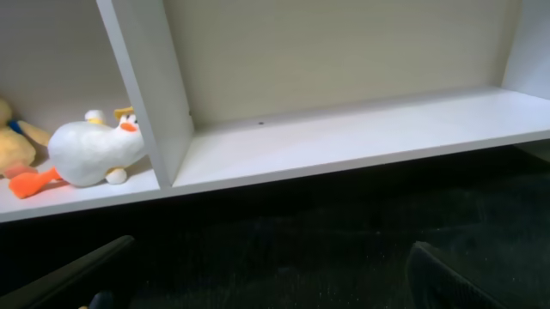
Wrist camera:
**Question:** Which side, right or left, should the arm veer to avoid clipping the duck plush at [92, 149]?
A: right
B: left
**Answer:** A

**Question:** Would a rule saying the gripper must be to the right of the duck plush, in the camera's view, be satisfied?
A: no
B: yes
**Answer:** B

